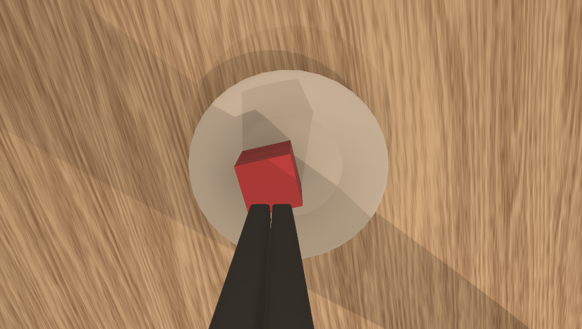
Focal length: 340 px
Question: Is the fingertip distance to the block near <269, 175> shorter than 6 cm?
Answer: No.

Question: How far sideways must you move the gripper to be aligned with the plate near <320, 149>? I need it in cm. Round it.
Answer: Roughly 3 cm right.

Question: Compute the lateral displacement of the surface at <374, 288> from the center of the fingertips. I need it in cm. Round it.
Answer: Something like 9 cm right.

Question: Which direction and how far sideways to align the fingertips with the surface at <383, 229>? I need it in cm. Round it.
Answer: From here, 9 cm right.

